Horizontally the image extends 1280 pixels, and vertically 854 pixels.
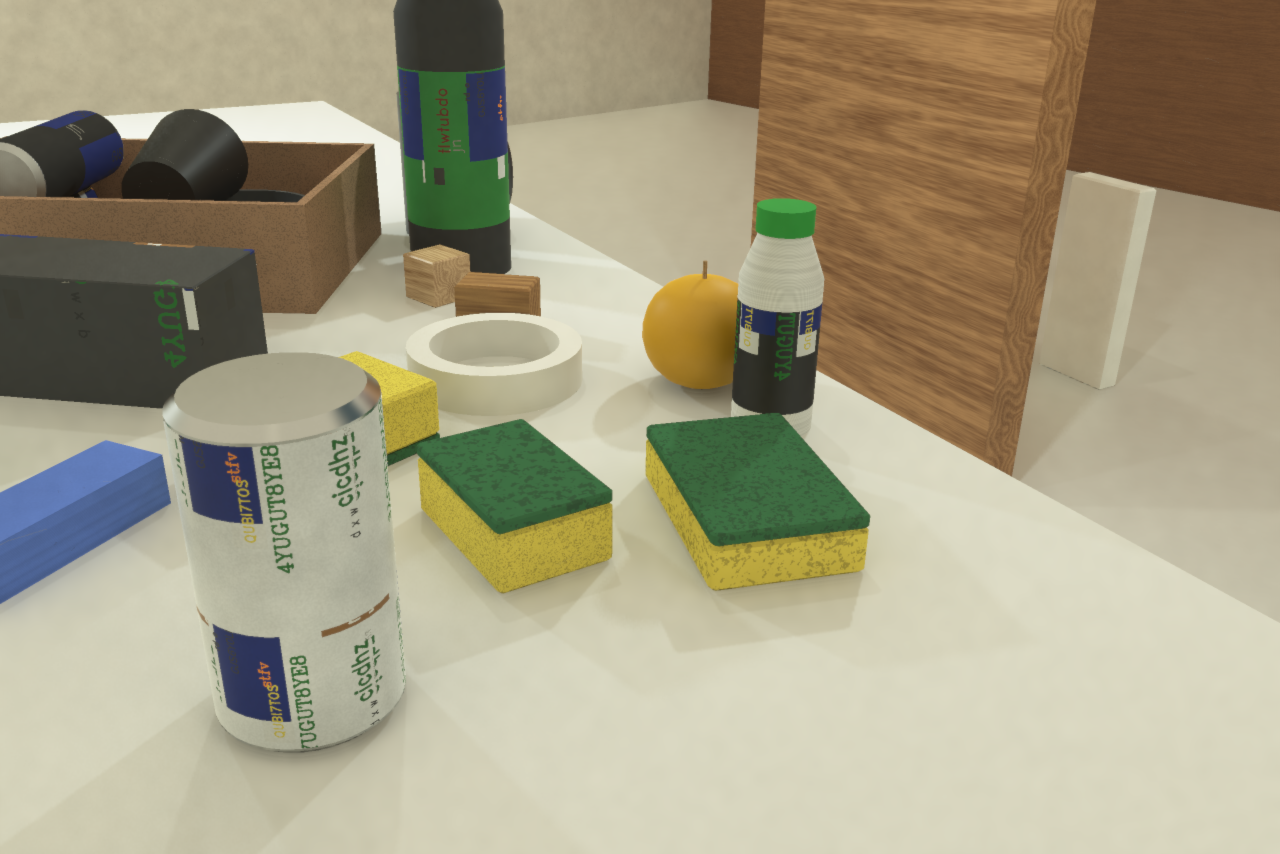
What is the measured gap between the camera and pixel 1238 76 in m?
3.597

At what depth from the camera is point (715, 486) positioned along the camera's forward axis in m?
0.500

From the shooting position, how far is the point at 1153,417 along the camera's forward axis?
85.18 inches

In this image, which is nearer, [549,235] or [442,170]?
[442,170]

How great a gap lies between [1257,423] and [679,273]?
137.5 cm

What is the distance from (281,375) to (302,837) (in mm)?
144

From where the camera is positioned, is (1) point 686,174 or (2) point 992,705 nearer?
(2) point 992,705

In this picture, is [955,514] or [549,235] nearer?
[955,514]

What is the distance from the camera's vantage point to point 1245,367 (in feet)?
7.885

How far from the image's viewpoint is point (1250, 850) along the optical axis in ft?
1.152

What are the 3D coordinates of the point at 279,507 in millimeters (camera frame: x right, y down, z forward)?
(-108, 24, 339)

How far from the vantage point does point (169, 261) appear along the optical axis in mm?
636

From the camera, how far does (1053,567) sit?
19.59 inches

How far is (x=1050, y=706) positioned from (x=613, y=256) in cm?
270.6

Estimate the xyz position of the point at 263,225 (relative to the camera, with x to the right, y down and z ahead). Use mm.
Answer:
(-248, -133, 749)

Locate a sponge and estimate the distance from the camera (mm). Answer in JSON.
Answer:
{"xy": [515, 504], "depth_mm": 469}

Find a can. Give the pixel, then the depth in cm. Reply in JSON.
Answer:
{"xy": [290, 546], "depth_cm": 34.6}

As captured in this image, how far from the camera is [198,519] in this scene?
346mm

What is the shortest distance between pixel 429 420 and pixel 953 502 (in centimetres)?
26.5
